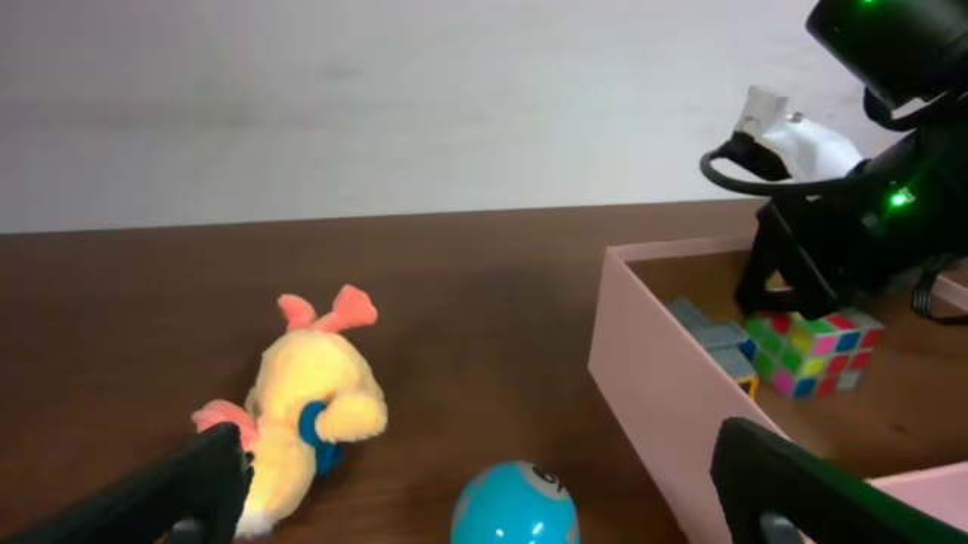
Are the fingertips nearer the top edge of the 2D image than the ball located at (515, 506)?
yes
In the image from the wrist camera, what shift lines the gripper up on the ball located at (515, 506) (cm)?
right: 1.3 cm, then down: 10.8 cm
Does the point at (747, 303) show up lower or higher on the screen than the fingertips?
higher
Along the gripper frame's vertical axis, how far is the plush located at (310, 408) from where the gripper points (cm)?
down: 11.0 cm
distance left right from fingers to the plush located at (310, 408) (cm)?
left: 9.5 cm
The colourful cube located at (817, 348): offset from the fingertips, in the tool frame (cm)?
right: 21.7 cm, then down: 11.2 cm, then forward: 19.4 cm
